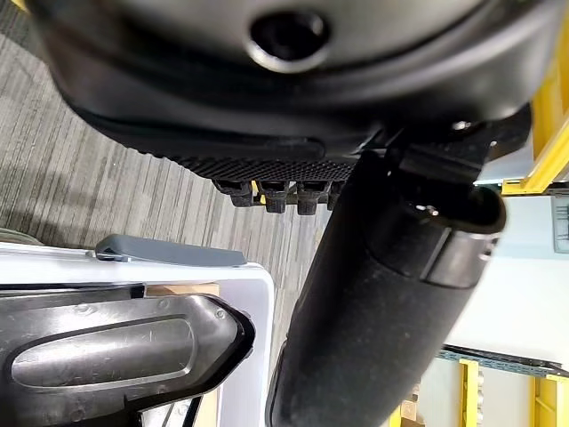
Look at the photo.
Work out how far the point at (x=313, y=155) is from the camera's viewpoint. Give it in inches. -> 2.5 inches
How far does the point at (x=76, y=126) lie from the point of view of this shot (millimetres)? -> 564 millimetres
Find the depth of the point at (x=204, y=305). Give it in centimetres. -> 37.2 centimetres
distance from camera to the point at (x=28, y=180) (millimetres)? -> 501 millimetres
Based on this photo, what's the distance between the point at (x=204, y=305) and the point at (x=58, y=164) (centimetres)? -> 45.1 centimetres
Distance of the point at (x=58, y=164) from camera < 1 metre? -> yes
